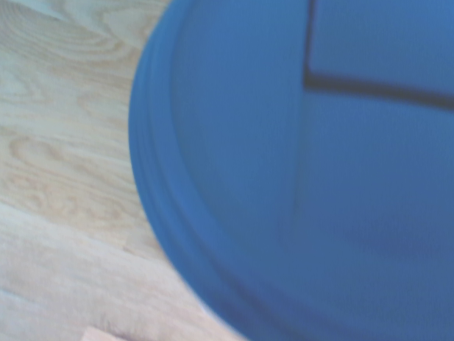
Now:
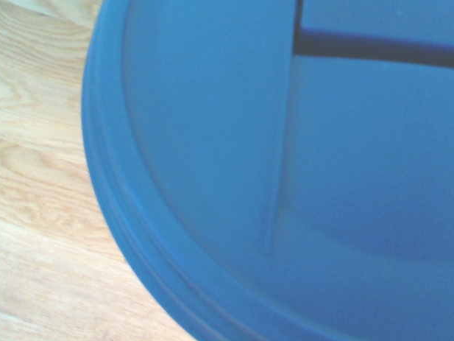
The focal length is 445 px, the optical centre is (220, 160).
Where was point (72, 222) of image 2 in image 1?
[76, 211]
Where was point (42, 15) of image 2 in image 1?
[56, 19]
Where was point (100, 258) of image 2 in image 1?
[101, 245]
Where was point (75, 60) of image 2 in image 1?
[85, 62]
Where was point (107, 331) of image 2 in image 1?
[104, 313]
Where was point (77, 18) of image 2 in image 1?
[89, 24]
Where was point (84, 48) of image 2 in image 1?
[94, 53]
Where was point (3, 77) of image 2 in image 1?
[17, 75]
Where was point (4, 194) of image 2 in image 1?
[13, 182]
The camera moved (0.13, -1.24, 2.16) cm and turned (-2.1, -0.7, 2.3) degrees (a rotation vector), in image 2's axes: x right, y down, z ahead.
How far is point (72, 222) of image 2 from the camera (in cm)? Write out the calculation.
Same point in image 1: (76, 211)
Lens distortion: small
With the camera's turn undone = (76, 211) rotated by (2.1, 0.7, -2.3) degrees = (84, 200)
Disparity in y = 200 - 222 = -22 px
Pixels from centre = 200 - 160 = 40 px
Depth = (focal length × move down - pixels from centre × move ahead) / disparity = (445 × (-1.24) - 40 × 2.16) / (-22) = (-551.8 - 86.4) / (-22) = -638.2 / (-22) = 29.0 cm
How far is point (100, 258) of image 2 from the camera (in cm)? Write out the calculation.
Same point in image 1: (101, 245)
Lens distortion: small
With the camera's turn undone = (101, 245) rotated by (2.1, 0.7, -2.3) degrees = (111, 233)
Disparity in y = 233 - 258 = -25 px
Pixels from centre = 233 - 160 = 73 px
Depth = (focal length × move down - pixels from centre × move ahead) / disparity = (445 × (-1.24) - 73 × 2.16) / (-25) = (-551.8 - 157.68) / (-25) = -709.48 / (-25) = 28.4 cm
